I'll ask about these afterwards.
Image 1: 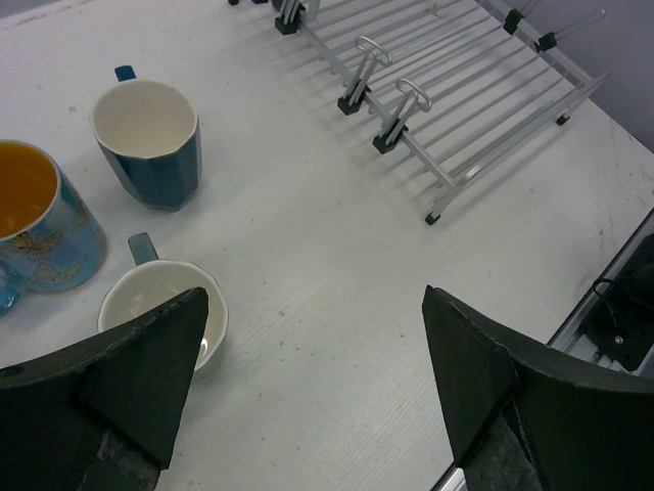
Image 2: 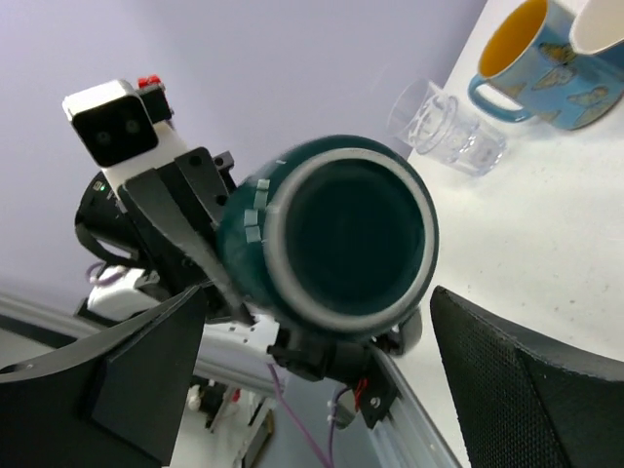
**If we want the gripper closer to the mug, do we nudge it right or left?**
Right.

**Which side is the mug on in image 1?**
Left.

